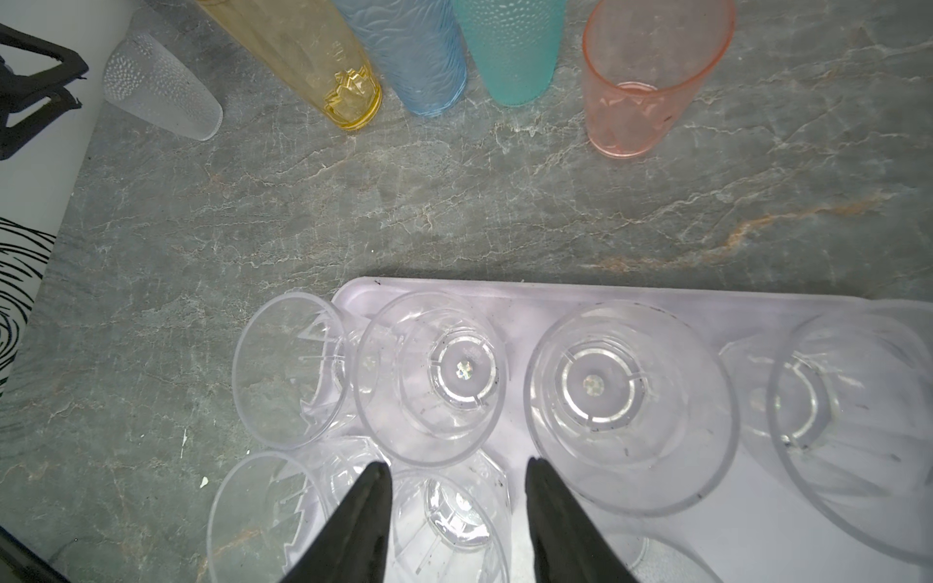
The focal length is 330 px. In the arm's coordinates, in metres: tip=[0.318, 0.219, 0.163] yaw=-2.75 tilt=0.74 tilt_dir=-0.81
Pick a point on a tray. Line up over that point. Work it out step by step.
Tray: pixel (759, 535)
Where the gripper would land: (518, 408)
Gap right in the image ≈ 0.134 m
Gap up in the image ≈ -0.061 m
Image right, in the arm's axes = (cos(yaw), sin(yaw)) = (cos(-2.75), sin(-2.75)) = (-0.924, -0.382)
Image up, in the arm's axes = (-sin(yaw), cos(yaw)) = (0.382, -0.924)
Move = gap right × image right + gap up × image up = 0.134 × (-0.924, -0.382) + (-0.061) × (0.382, -0.924) = (-0.147, 0.005) m
Goal = tip + move = (0.318, 0.219) + (-0.147, 0.005) = (0.171, 0.224) m
Distance to move = √((-0.147)² + 0.005²) = 0.147 m
Already lined up (within 0.02 m)? 0.147 ≥ 0.02, so no
